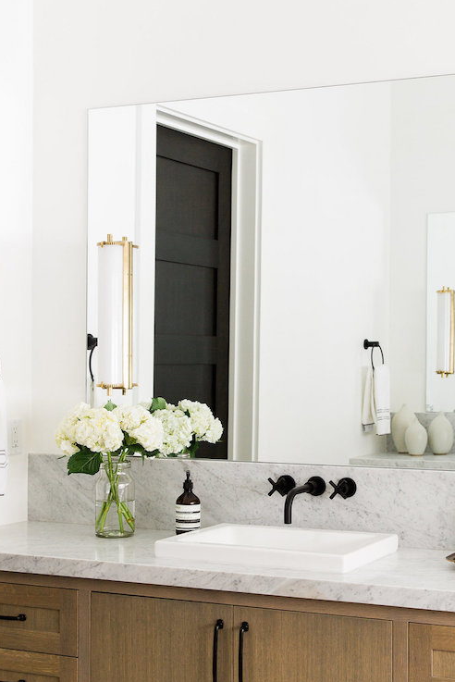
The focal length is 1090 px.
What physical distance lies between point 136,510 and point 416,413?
3.03 feet

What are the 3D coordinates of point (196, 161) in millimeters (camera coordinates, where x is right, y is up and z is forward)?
(-89, 521, 3184)

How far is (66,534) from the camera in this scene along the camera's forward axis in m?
3.15

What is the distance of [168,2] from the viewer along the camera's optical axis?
326 cm

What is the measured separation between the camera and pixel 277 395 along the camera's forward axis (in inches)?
121

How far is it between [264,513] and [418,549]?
0.46m

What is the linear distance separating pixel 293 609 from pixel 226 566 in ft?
0.69

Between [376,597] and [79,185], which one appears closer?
[376,597]

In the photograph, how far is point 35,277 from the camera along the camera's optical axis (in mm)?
3471

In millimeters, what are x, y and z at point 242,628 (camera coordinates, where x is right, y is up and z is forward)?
(35, -662, 2505)

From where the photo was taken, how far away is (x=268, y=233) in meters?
3.09

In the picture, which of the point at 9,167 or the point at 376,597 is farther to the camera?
the point at 9,167

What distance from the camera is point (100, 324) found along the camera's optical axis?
3306 mm

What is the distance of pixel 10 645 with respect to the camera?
2.84 meters

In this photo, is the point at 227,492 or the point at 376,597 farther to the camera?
the point at 227,492

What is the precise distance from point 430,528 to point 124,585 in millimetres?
802

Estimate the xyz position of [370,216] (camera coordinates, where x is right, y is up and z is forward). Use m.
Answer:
(0.39, 0.34, 2.95)

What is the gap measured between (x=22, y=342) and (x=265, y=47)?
117 centimetres

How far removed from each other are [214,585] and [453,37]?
5.04 ft

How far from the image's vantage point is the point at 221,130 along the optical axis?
10.3 feet

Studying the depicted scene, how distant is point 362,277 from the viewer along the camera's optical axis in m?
2.95
